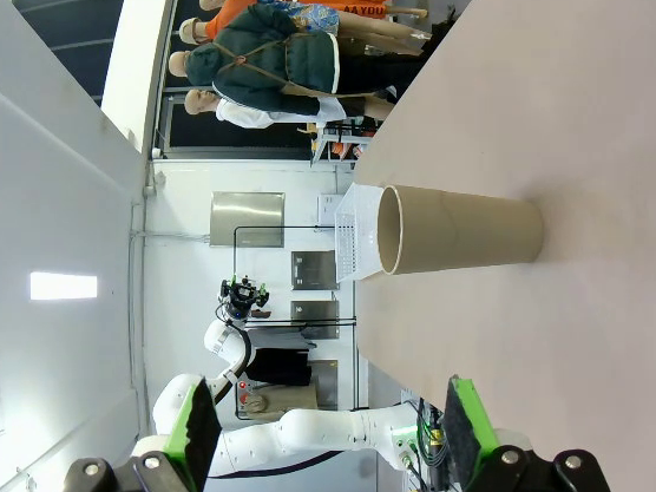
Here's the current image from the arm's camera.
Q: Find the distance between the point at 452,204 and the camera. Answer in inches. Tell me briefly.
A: The camera sees the point at 452,204 at a depth of 14.9 in.
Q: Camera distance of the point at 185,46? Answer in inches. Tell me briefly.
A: From where the picture was taken, the point at 185,46 is about 153.8 in away.
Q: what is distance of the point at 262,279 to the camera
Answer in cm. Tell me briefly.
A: From where the picture was taken, the point at 262,279 is about 414.7 cm away.
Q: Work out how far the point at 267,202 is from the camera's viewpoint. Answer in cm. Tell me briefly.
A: The depth of the point at 267,202 is 422.6 cm.
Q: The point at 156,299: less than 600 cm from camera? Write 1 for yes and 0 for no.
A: 1
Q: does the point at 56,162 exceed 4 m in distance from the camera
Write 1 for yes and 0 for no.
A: 0
